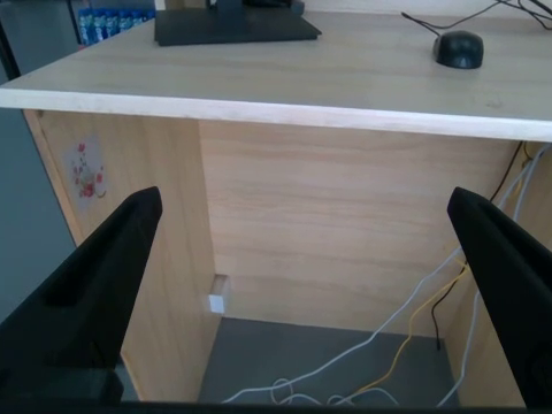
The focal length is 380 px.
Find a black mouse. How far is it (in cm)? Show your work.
Position in the image: (458, 45)
Opposite edges: (434, 50), (483, 50)
Size in the image = 483 - 434 = 49 px
Physical size ≈ 5.3 cm
Distance from the camera = focal length × physical size / size in the image = 380 × 5.3 / 49 = 41.1 cm
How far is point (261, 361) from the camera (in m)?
1.109
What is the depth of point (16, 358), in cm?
6.8
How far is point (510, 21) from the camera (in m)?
0.624
